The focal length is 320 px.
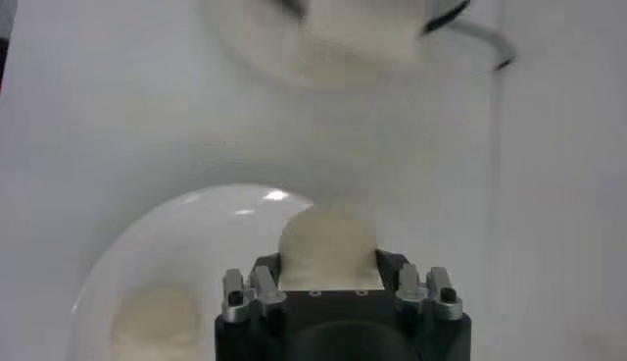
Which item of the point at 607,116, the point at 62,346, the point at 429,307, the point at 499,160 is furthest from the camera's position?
the point at 607,116

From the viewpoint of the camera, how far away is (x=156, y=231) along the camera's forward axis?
318 mm

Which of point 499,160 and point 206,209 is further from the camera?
point 499,160

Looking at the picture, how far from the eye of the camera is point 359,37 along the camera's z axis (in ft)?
0.652

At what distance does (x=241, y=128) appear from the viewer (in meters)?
0.367

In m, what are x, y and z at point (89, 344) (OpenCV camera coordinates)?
(-0.211, 0.147, 0.297)

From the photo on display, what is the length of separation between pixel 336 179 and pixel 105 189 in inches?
9.82

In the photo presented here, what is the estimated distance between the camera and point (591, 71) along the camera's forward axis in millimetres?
544

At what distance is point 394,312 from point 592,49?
0.659 metres

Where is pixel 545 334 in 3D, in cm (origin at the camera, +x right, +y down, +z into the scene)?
(34.6, 22.2, 48.2)

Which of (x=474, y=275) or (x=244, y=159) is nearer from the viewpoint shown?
(x=244, y=159)

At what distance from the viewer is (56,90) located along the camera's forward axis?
31.5 centimetres

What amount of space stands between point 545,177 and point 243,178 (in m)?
0.460

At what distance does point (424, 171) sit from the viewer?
435 mm

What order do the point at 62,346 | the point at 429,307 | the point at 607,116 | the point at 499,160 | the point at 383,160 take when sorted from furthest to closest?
the point at 607,116 → the point at 499,160 → the point at 383,160 → the point at 62,346 → the point at 429,307

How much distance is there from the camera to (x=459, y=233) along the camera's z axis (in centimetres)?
44.6

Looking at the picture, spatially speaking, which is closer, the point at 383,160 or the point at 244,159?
the point at 244,159

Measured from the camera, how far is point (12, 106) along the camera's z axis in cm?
30.4

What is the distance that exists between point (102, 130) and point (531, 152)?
1.887ft

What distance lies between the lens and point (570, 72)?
52.9 centimetres

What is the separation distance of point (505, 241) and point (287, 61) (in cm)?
39.5

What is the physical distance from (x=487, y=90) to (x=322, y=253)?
40.1 centimetres

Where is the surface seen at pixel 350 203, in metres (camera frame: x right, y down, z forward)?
(0.042, 0.021, 0.401)
